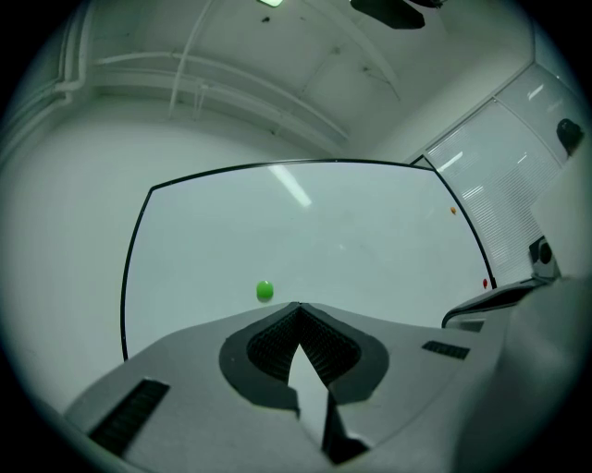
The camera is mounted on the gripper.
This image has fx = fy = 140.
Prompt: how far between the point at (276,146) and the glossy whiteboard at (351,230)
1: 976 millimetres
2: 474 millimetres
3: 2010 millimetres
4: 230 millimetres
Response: 3

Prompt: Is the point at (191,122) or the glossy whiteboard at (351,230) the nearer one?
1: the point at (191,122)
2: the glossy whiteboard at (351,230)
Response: 2

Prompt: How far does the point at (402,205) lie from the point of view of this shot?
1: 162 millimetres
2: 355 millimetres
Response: 2

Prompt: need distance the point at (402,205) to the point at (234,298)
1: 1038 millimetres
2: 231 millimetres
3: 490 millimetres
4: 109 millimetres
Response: 3

